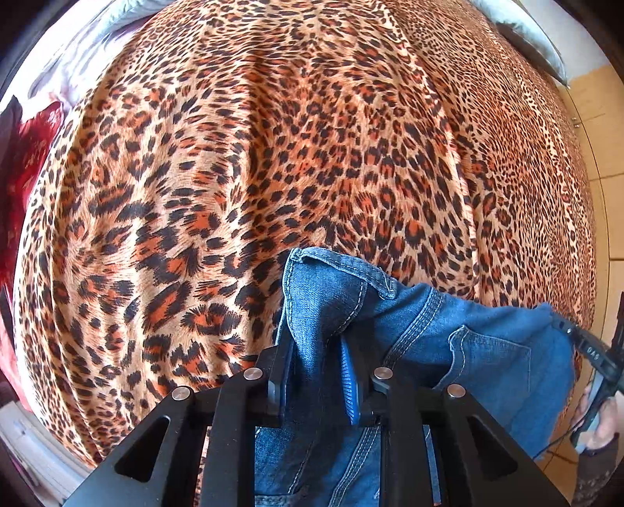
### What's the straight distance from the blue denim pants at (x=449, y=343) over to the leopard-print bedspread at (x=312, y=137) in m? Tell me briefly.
Around 0.164 meters.

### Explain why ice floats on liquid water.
Ice is less dense than liquid water because its molecules are spaced farther apart.

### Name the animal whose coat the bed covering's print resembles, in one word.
Leopard

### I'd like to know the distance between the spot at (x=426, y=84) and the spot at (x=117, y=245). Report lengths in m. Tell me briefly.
Around 0.319 meters.

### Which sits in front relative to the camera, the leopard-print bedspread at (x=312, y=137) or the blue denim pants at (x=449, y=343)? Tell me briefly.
The blue denim pants is nearer.

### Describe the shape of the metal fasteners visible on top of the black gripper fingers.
Small and round

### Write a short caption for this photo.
Grippers handling denim on a bed

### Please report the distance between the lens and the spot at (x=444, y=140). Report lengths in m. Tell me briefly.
About 0.187 meters.

